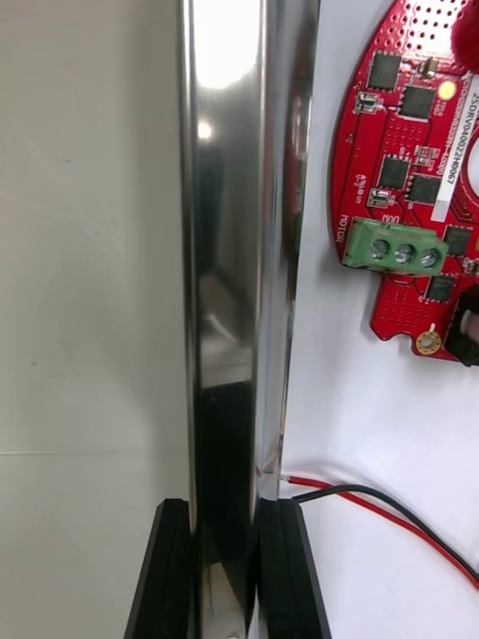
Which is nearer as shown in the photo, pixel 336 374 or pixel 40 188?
pixel 40 188

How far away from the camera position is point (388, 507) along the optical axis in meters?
0.137

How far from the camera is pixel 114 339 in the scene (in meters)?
0.111

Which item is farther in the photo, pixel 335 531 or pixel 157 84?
pixel 335 531

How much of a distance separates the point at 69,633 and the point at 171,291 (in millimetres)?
147

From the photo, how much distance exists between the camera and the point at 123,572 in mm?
142

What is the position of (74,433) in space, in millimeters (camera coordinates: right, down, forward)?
(-49, 36, 122)

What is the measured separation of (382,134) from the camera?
9.6 centimetres

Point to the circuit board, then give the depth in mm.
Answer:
(409, 169), 99 mm

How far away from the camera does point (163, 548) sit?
0.079 metres

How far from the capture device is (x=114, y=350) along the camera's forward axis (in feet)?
0.369

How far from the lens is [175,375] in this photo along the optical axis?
0.116m

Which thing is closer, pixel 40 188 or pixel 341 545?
pixel 40 188

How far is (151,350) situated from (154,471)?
4.3 centimetres

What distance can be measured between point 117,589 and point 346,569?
0.284 feet

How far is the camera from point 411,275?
105 mm

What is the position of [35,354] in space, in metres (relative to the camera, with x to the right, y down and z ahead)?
(-0.057, 0.010, 0.113)

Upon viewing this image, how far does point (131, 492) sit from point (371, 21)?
0.147 metres
